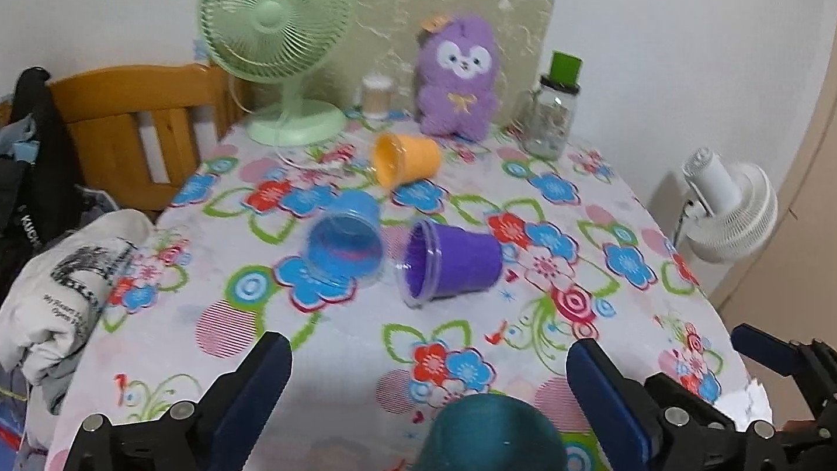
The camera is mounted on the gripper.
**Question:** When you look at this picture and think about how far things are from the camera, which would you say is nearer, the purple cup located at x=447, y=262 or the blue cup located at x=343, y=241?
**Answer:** Going with the purple cup.

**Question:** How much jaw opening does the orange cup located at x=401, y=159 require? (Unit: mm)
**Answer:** About 61 mm, judging by the image.

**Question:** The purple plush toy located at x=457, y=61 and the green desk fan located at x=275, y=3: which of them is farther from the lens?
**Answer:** The purple plush toy, by depth.

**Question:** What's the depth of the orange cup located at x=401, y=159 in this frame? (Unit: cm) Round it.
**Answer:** Estimated at 42 cm.

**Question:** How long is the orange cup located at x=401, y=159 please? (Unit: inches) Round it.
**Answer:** I'd put the orange cup located at x=401, y=159 at 4 in.

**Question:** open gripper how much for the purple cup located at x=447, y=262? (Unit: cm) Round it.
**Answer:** About 6 cm.

